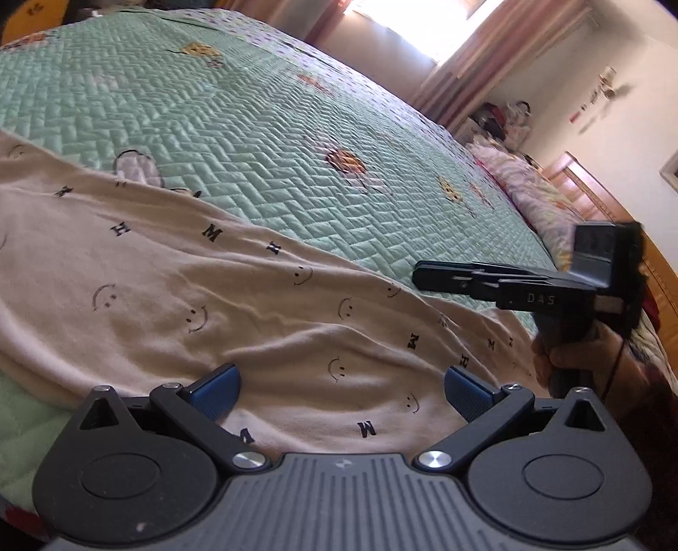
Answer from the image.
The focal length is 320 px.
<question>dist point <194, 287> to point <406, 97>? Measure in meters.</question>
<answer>2.622</answer>
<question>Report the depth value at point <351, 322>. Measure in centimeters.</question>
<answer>20.9</answer>
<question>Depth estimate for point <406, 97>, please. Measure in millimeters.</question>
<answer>2160</answer>
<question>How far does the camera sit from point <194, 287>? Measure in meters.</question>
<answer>0.152</answer>
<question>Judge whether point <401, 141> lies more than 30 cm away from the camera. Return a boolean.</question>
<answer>true</answer>
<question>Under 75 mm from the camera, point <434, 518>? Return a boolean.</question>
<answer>true</answer>
